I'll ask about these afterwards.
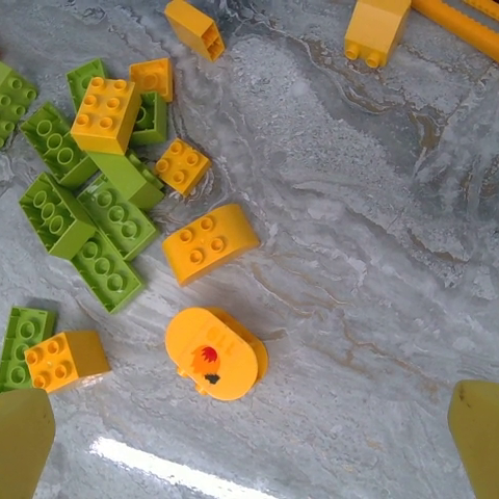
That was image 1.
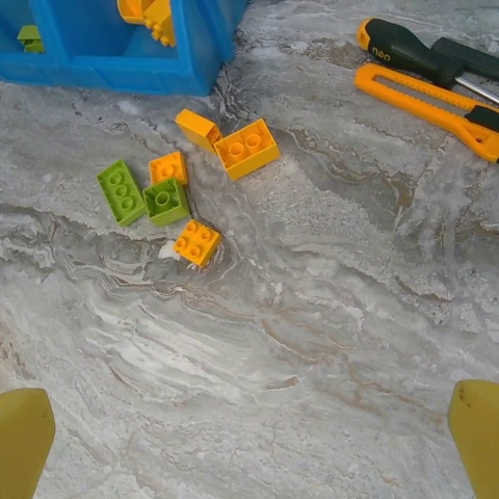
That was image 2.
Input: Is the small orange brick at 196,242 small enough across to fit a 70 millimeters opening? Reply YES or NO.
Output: YES.
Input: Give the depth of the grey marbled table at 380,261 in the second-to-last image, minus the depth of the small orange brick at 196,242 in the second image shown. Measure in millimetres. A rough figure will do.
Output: -81
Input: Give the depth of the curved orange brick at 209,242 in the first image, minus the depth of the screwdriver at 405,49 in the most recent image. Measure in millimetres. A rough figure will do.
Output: -68
